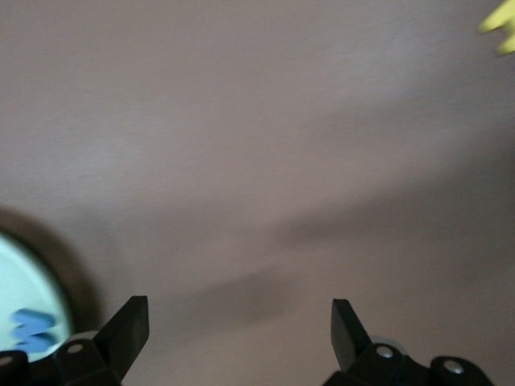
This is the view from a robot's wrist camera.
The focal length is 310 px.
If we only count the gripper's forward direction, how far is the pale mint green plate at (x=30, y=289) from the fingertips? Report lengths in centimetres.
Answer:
Approx. 9.1 cm.
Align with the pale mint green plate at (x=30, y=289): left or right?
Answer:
left
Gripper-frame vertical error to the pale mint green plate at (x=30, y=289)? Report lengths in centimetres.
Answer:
Down by 2.4 cm.
